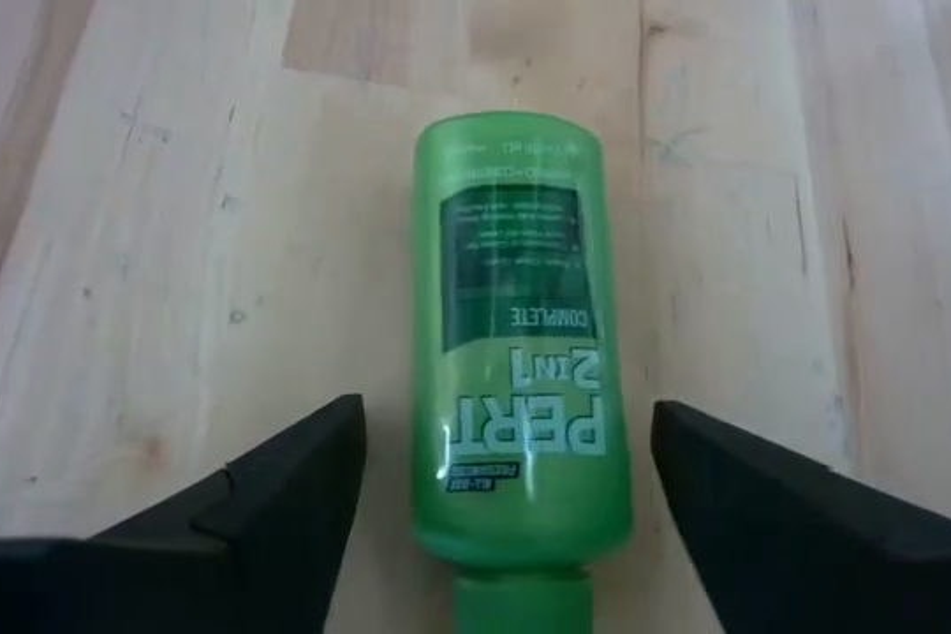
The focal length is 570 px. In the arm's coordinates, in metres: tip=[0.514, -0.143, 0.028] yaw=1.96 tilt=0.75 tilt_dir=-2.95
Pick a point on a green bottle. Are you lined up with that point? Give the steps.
Green bottle: pixel (522, 354)
Where the gripper would land if lowered vertically: (510, 422)
Error right in the picture: about -0.004 m
Error up in the picture: about 0.006 m
Picture right, in the arm's axes = (cos(yaw), sin(yaw)) = (cos(1.96), sin(1.96)) = (-0.379, 0.925)
Picture up, in the arm's axes = (-sin(yaw), cos(yaw)) = (-0.925, -0.379)
Move = error right * picture right + error up * picture up = -0.004 * (-0.379, 0.925) + 0.006 * (-0.925, -0.379) = (-0.004, -0.006) m
Goal = tip + move = (0.514, -0.143) + (-0.004, -0.006) = (0.510, -0.149) m
Distance to move = sqrt((-0.004)^2 + (-0.006)^2) = 0.007 m
Lined up (within 0.02 m)? 0.007 < 0.02, so yes
